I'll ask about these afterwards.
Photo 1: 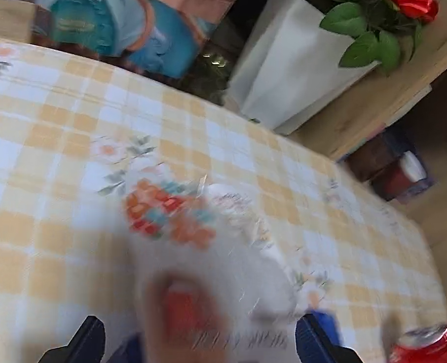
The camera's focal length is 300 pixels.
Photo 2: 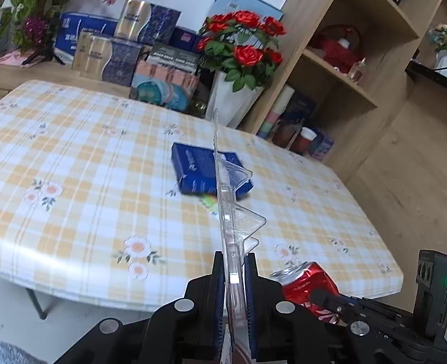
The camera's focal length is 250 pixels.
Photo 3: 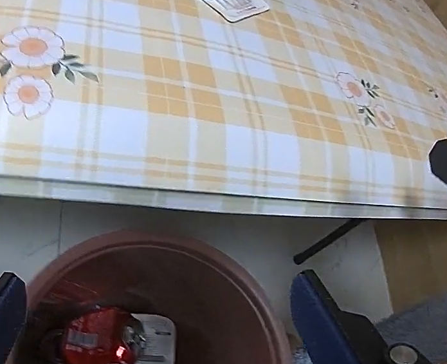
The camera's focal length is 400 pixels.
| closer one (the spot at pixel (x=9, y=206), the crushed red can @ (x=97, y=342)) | the crushed red can @ (x=97, y=342) |
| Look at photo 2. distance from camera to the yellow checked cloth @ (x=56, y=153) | 378 mm |
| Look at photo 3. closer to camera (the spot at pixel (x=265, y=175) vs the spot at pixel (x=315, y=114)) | the spot at pixel (x=265, y=175) |
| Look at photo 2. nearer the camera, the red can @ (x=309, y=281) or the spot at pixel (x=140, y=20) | the red can @ (x=309, y=281) |
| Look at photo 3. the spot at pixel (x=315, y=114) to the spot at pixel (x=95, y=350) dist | 350 mm |
